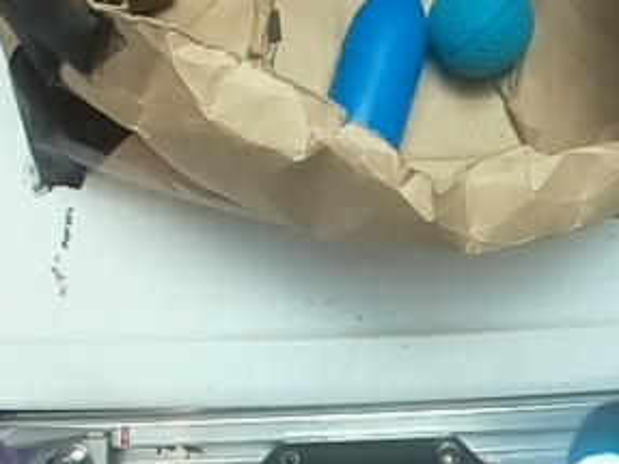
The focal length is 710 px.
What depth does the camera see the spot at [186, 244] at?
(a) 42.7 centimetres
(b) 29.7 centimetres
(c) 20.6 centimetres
(b)
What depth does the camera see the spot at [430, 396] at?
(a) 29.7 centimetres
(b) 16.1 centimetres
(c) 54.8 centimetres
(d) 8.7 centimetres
(a)
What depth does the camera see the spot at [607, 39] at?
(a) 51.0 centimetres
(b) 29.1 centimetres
(b)
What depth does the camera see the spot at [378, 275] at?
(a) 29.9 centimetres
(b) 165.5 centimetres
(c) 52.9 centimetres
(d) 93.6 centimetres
(a)
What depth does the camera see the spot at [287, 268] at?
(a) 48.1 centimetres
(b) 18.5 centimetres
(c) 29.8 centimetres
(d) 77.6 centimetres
(c)
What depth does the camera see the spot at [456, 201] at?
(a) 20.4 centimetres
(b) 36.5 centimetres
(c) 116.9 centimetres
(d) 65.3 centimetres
(a)
